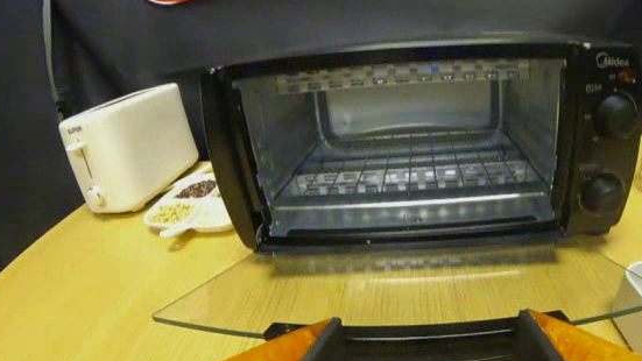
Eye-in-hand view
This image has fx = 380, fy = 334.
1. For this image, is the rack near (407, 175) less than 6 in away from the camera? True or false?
false
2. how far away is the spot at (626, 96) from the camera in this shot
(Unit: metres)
roughly 0.181 m
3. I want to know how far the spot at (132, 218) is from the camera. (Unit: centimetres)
roughly 47.5 cm
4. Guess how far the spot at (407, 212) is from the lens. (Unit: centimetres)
roughly 29.9 cm
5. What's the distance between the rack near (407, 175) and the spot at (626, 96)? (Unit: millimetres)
roughly 217 mm
